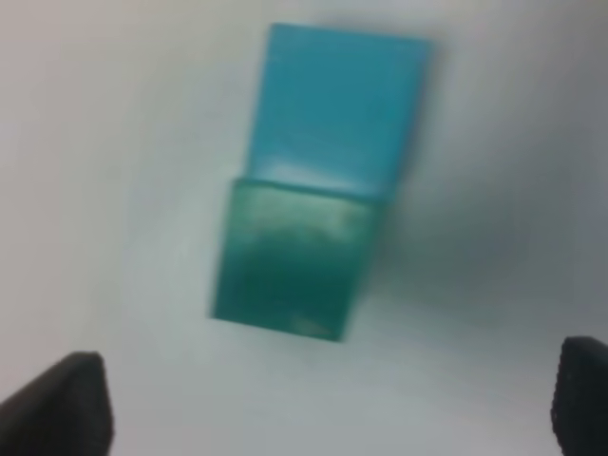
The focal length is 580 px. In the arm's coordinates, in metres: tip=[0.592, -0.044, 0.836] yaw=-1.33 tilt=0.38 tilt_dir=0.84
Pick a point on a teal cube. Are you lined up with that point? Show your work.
Teal cube: at (290, 261)
Going straight down, the gripper lands at: (340, 327)
Offset right in the picture ≈ -0.014 m
Offset up in the picture ≈ 0.018 m
Picture right, in the arm's axes = (cos(yaw), sin(yaw)) = (cos(-1.33), sin(-1.33)) = (0.238, -0.971)
Picture up, in the arm's axes = (-sin(yaw), cos(yaw)) = (0.971, 0.238)
Move = offset right * picture right + offset up * picture up = -0.014 * (0.238, -0.971) + 0.018 * (0.971, 0.238) = (0.014, 0.018) m
New position = tip + move = (0.592, -0.044) + (0.014, 0.018) = (0.606, -0.026) m
Distance to move = sqrt(0.014^2 + 0.018^2) = 0.023 m
Lined up (within 0.02 m)? 0.023 >= 0.02, so no
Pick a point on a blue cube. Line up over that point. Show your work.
Blue cube: at (338, 101)
Going straight down, the gripper lands at: (340, 327)
Offset right in the picture ≈ -0.002 m
Offset up in the picture ≈ 0.060 m
Picture right, in the arm's axes = (cos(yaw), sin(yaw)) = (cos(-1.33), sin(-1.33)) = (0.238, -0.971)
Picture up, in the arm's axes = (-sin(yaw), cos(yaw)) = (0.971, 0.238)
Move = offset right * picture right + offset up * picture up = -0.002 * (0.238, -0.971) + 0.060 * (0.971, 0.238) = (0.058, 0.016) m
New position = tip + move = (0.592, -0.044) + (0.058, 0.016) = (0.650, -0.028) m
Distance to move = sqrt(0.058^2 + 0.016^2) = 0.060 m
Lined up already (within 0.02 m)? 0.060 >= 0.02, so no
